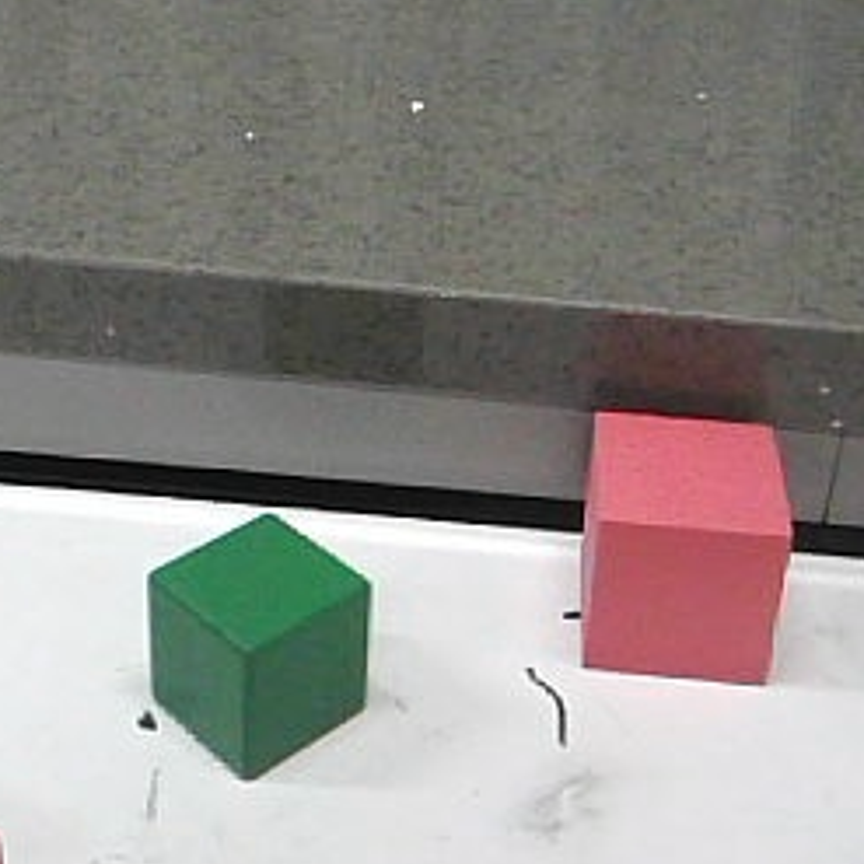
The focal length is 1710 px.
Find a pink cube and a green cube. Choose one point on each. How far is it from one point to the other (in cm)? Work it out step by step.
Pink cube: at (683, 561), depth ≈ 52.6 cm
Green cube: at (257, 613), depth ≈ 49.2 cm
Gap in the image plane ≈ 12.8 cm
Depth gap = 52.6 - 49.2 = 3.4 cm
Straight-line distance = √(gap in the image plane² + depth gap²) = √(12.8² + 3.4²) = 13.2 cm
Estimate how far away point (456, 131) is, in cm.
68.8
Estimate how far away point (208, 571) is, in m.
0.508
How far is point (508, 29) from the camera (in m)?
0.791
